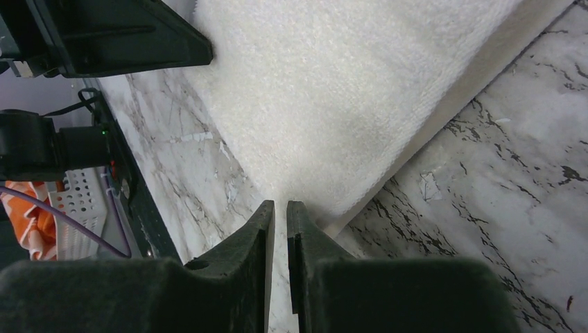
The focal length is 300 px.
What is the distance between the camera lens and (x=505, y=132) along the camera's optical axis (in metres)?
0.099

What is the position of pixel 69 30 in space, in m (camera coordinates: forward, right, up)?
(0.169, -0.129, 0.078)

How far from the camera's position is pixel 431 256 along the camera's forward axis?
0.125m

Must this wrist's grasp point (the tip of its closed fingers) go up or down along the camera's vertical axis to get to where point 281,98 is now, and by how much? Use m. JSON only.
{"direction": "up", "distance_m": 0.054}

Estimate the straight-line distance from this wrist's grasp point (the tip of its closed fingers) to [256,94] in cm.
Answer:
6.5

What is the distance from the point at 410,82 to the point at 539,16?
38mm

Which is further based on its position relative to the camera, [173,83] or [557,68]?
[173,83]

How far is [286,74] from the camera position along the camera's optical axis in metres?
0.149

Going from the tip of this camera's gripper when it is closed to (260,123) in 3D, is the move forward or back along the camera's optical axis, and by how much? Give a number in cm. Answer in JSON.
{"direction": "forward", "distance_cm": 2.1}

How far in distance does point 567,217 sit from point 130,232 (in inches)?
21.01

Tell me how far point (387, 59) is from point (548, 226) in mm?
77

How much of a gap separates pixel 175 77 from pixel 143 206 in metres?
0.217

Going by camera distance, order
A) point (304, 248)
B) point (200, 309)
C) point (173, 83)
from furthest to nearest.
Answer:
point (173, 83) → point (304, 248) → point (200, 309)

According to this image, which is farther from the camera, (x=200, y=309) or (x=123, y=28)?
(x=123, y=28)

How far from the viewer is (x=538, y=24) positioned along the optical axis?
8.6 cm

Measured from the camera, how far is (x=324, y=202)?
0.473ft

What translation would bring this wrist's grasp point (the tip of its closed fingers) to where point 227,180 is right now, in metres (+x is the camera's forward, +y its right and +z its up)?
(0.086, -0.047, 0.009)

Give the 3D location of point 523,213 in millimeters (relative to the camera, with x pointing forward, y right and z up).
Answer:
(99, 76, -15)

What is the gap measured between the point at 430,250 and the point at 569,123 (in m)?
0.065

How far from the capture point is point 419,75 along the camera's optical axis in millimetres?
103

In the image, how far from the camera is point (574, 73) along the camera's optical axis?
85 millimetres

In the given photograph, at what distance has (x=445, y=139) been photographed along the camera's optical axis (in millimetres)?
113

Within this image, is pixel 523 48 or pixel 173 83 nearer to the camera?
pixel 523 48

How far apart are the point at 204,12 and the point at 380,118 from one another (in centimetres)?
14.1

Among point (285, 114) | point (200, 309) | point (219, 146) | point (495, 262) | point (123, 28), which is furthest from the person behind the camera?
point (219, 146)

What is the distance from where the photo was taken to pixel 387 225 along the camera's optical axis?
0.452 ft

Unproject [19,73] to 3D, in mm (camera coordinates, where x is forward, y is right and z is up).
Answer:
(160, -149, 51)
